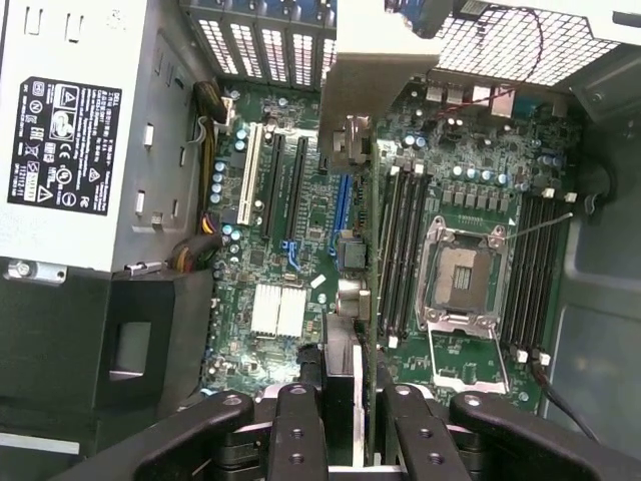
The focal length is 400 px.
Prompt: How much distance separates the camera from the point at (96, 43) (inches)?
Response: About 7.8 in.

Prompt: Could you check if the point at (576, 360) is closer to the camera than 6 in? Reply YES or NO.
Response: NO.

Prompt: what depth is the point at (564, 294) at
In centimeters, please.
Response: About 34.9 cm.

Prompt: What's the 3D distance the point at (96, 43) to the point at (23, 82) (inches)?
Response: About 1.6 in.

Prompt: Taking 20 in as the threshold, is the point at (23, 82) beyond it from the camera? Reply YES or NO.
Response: NO.

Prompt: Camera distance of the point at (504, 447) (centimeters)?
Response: About 9.4 cm.

